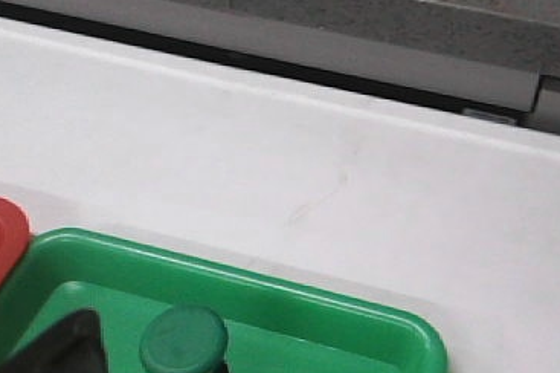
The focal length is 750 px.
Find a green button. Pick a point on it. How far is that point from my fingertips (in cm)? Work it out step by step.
Where the fingertips would meet: at (371, 356), depth ≈ 11.7 cm
Green button: at (185, 343), depth ≈ 33.3 cm
Ahead = object depth − fingertip depth = 33.3 − 11.7 = 21.6 cm
Right of the fingertips ≈ -7.7 cm
Down from the fingertips ≈ 5.3 cm
Distance = √(ahead² + right² + down²) = √(21.6² + (-7.7)² + 5.3²) = 23.5 cm
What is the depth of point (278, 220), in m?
0.479
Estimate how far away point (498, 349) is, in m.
0.422
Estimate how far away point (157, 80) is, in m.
0.573
